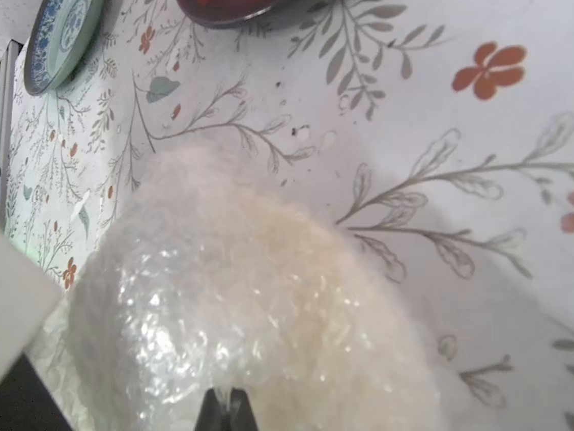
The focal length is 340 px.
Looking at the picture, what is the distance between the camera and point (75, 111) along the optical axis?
0.272 m

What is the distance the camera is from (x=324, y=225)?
0.426 ft

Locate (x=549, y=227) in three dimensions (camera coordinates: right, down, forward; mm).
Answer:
(64, 3, 99)

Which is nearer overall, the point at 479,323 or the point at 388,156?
the point at 479,323

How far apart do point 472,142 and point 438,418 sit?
0.073 m

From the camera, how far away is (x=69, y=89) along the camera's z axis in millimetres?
287

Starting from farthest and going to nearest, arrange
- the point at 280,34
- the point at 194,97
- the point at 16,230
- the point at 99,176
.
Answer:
the point at 16,230 → the point at 99,176 → the point at 194,97 → the point at 280,34

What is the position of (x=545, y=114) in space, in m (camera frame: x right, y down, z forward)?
(0.067, -0.025, 0.105)

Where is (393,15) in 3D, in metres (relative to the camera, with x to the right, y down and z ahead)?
(0.037, -0.068, 0.134)

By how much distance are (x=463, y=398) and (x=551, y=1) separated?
0.105 meters

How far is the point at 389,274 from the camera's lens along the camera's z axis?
115 millimetres

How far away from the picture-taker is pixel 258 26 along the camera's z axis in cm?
17.1

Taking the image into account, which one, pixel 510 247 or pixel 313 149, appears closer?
pixel 510 247

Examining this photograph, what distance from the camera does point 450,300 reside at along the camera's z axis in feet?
0.347

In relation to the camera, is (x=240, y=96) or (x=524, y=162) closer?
(x=524, y=162)

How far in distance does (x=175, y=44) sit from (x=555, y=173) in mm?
198

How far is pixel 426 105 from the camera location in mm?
121

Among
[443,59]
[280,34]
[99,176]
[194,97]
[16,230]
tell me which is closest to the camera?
[443,59]

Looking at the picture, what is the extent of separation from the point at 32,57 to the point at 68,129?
0.439ft

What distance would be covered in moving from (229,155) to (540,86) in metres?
0.111

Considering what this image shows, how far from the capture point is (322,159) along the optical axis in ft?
0.447

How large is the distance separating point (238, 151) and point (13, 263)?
0.118 metres

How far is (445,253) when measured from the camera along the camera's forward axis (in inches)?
4.30
